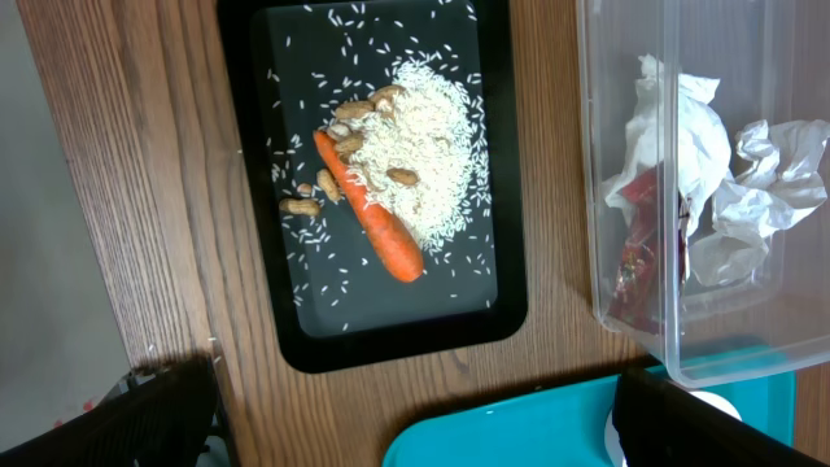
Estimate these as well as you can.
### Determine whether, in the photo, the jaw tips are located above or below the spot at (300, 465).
In the photo, the jaw tips are above the spot at (300, 465).

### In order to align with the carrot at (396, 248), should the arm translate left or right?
The carrot at (396, 248) lies to the gripper's left.

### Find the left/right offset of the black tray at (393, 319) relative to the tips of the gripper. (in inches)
Seen from the wrist camera, the black tray at (393, 319) is offset from the fingertips by 0.7 inches to the left.

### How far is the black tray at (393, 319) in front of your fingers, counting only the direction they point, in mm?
The axial distance from the jaws to the black tray at (393, 319) is 210 millimetres.

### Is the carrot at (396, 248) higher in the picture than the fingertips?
Yes.

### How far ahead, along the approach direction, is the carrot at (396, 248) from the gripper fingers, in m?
Counting only the direction the gripper points, the carrot at (396, 248) is ahead of the jaw tips by 0.205 metres.

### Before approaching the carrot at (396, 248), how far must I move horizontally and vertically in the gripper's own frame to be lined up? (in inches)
To center the carrot at (396, 248) on the tool axis, the gripper moves 0.6 inches to the left and 2.9 inches down.

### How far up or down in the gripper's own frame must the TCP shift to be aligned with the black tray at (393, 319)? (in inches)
The up/down move of the end effector in its own frame that lines it up with the black tray at (393, 319) is 5.6 inches down.

